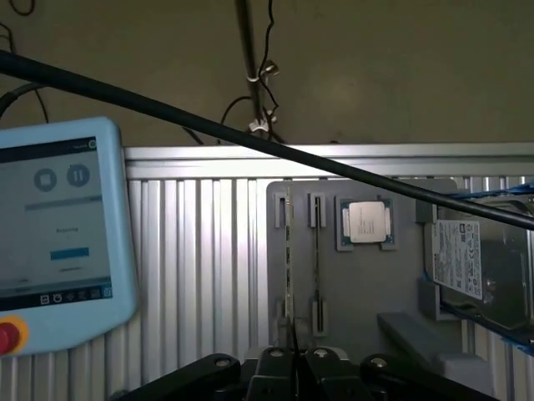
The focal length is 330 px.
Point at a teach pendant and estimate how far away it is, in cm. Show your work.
Position in the image: (58, 234)
Endpoints: (68, 122), (68, 347)
Size in pixels = 347 - 122 = 225 px
Actual size ~ 22.4 cm
Depth = focal length * actual size / size in pixels = 330 * 22.4 / 225 = 32.9 cm
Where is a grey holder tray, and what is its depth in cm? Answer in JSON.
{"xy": [367, 293], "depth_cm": 35.4}
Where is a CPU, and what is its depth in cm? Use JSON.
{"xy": [367, 221], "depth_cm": 34.4}
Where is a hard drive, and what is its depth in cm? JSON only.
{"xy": [471, 259], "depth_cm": 26.8}
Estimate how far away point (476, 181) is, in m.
0.365
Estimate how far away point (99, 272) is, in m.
0.326
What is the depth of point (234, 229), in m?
0.363
